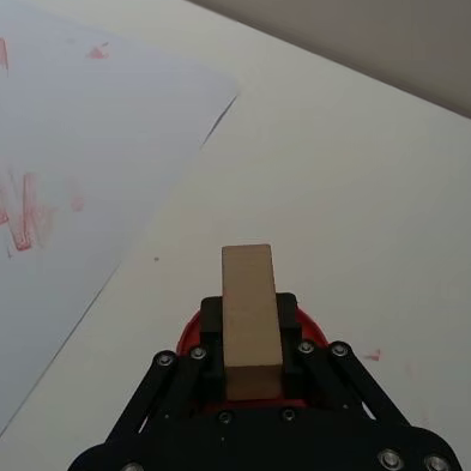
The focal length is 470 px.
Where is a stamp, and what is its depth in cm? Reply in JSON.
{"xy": [249, 314], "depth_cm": 15.1}
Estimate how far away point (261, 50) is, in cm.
34.5
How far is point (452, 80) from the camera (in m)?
0.357
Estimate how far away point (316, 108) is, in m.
0.314
